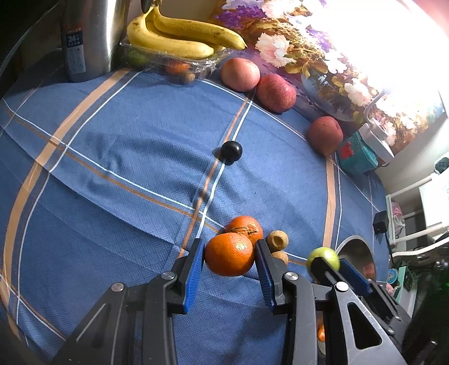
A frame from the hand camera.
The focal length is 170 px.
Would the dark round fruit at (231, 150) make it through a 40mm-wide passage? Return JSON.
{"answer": true}
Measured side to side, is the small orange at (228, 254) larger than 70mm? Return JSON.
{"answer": false}
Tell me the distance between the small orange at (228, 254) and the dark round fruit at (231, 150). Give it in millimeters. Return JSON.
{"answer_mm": 140}
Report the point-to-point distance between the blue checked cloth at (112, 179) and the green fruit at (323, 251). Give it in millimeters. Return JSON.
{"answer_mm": 237}
